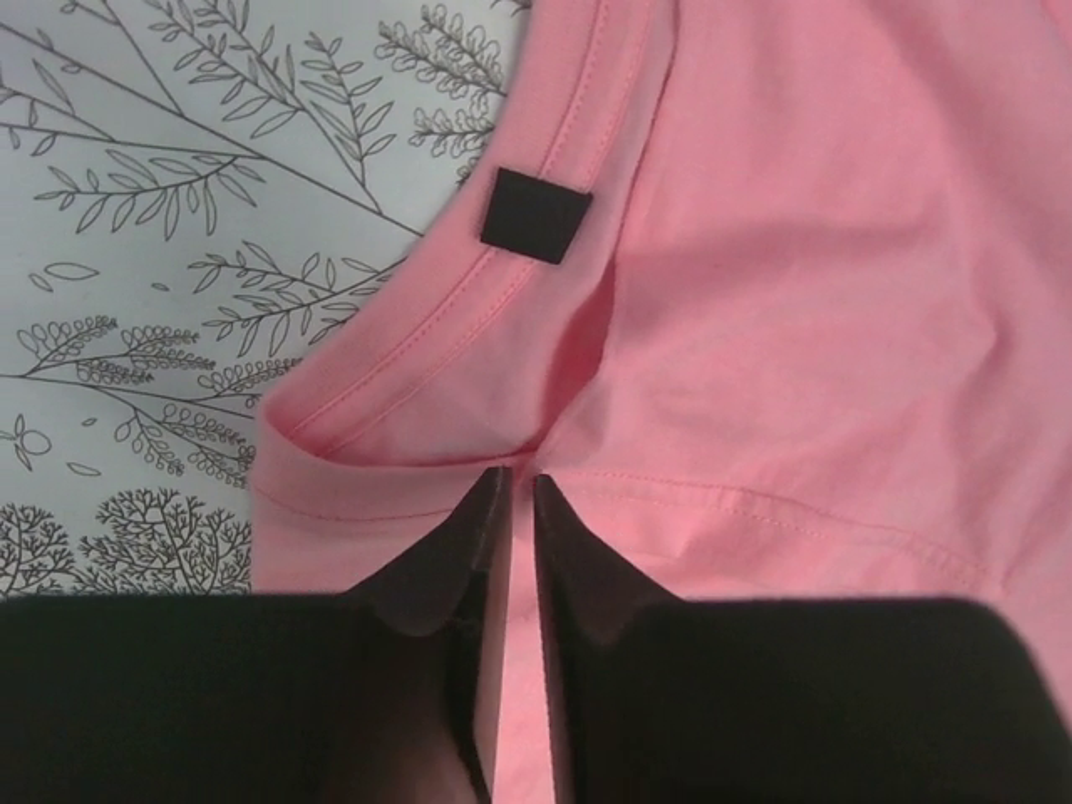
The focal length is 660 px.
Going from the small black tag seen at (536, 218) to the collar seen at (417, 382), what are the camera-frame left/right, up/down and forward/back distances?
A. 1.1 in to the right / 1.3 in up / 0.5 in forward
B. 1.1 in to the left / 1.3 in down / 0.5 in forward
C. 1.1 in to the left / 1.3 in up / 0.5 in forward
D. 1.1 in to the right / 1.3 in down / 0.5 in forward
B
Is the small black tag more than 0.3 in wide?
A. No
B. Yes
B
